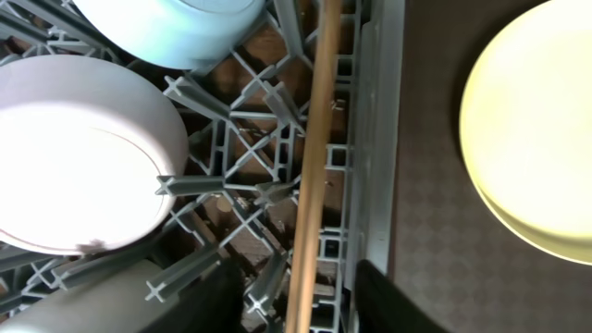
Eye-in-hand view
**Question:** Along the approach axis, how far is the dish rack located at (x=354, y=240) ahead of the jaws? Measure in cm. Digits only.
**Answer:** 7.1

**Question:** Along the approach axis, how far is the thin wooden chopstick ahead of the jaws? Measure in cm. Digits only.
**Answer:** 16.2

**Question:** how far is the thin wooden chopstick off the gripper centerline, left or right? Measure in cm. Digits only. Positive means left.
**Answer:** -2.2

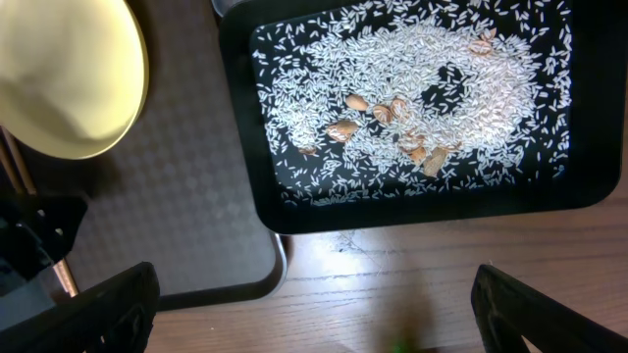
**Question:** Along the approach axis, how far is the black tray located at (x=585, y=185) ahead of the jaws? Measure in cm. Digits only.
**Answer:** 15.5

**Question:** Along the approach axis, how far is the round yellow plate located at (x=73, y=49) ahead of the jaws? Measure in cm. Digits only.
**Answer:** 24.9

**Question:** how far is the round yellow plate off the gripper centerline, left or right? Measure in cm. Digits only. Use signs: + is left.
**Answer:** 22.8

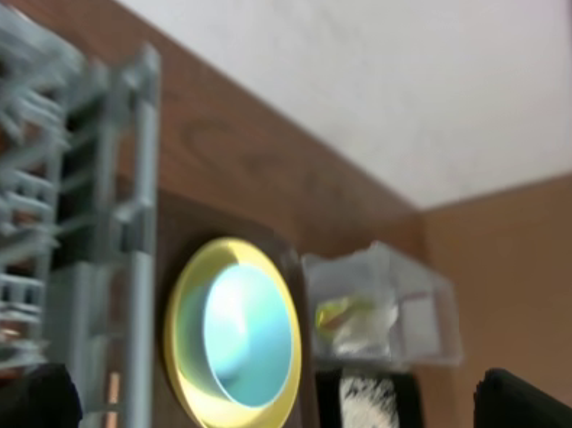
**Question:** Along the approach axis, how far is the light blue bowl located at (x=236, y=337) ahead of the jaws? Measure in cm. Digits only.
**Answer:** 28.5

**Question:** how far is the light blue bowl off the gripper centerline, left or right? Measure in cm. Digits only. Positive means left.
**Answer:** 3.9

